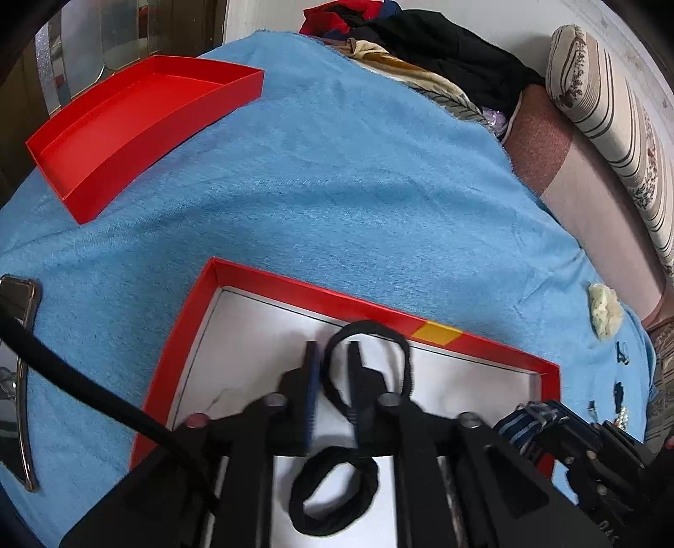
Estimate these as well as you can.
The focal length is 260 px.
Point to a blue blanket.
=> 337,189
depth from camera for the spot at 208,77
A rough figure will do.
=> Approx. 9 inches
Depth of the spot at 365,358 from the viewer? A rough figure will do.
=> Approx. 5 inches
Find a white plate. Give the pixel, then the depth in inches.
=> Not in the image
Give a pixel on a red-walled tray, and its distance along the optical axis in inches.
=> 294,290, 5 inches
